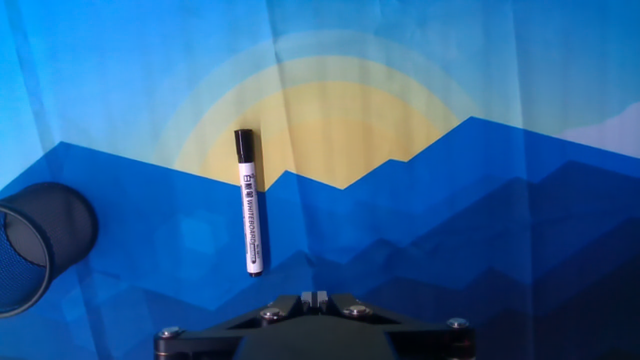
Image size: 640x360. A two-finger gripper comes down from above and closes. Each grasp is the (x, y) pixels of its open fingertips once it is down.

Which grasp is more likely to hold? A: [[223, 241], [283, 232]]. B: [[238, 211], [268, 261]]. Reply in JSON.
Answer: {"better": "A", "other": "slips"}

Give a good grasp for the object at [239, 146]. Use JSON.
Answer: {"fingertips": [[231, 204], [268, 201]]}

